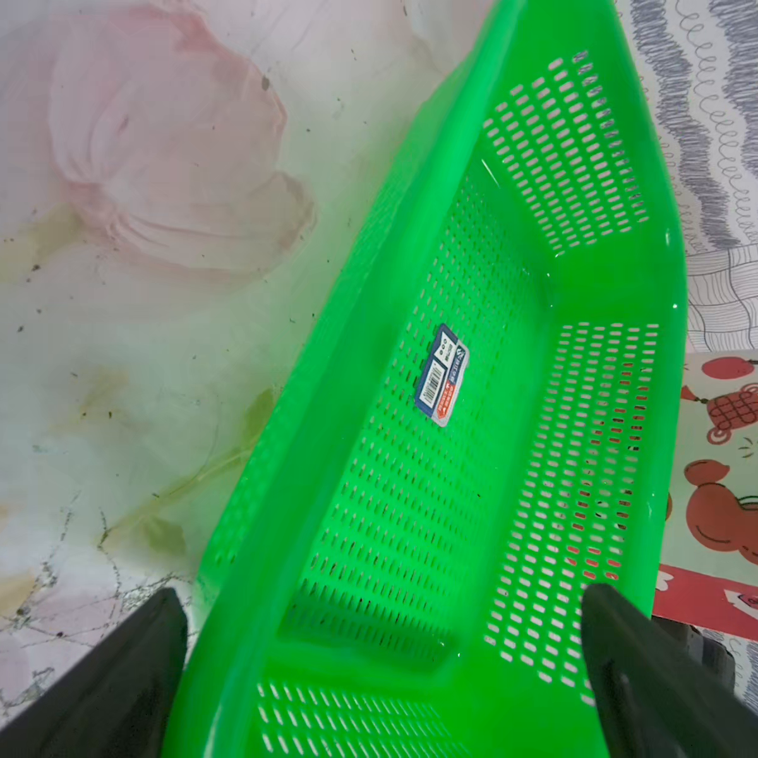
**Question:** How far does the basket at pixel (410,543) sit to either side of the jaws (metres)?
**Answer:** Right: 0.016 metres.

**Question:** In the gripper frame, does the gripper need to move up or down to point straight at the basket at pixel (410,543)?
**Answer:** Down.

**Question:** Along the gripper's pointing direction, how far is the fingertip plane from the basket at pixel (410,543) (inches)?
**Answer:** 4.7 inches.

